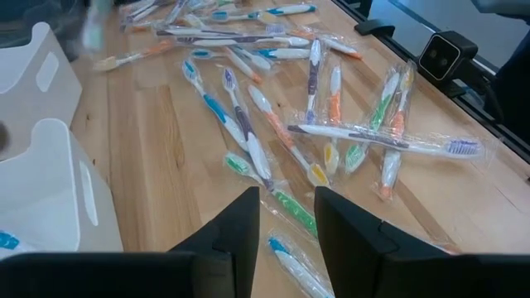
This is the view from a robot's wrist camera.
forward gap from the jaw tips along the gripper's axis to the toothbrushes @ (x=315, y=124) (inches): 6.8
the toothbrushes @ (x=315, y=124) left/right from fingers (inches; count right as positive): 1.6
